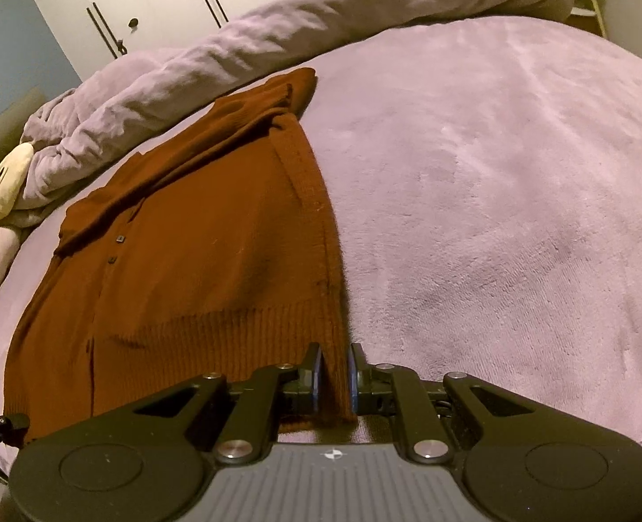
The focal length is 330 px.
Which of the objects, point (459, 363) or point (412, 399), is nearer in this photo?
point (412, 399)

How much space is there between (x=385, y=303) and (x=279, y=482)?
11.9 cm

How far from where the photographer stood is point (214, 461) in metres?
0.052

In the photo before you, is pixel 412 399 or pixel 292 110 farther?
pixel 292 110

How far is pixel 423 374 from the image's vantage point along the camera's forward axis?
134 millimetres

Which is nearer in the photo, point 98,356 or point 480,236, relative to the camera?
point 480,236

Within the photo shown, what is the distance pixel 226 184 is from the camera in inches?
11.03

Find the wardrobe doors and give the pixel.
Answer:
(160, 5)

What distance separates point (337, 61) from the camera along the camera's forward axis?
1.491 feet

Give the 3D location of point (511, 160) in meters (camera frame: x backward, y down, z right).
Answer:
(-0.175, -0.064, 0.118)

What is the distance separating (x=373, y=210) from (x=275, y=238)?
0.207ft

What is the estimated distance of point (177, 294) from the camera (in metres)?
0.202

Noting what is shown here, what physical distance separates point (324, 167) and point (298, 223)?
0.220ft

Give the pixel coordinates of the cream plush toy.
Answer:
(5, 187)

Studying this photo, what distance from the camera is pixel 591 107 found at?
17.7cm

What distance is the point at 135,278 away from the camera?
9.21 inches

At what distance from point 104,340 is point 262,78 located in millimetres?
550

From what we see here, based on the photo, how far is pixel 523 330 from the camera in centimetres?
12.3

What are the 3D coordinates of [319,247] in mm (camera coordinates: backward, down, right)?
(-184, -7, -1)
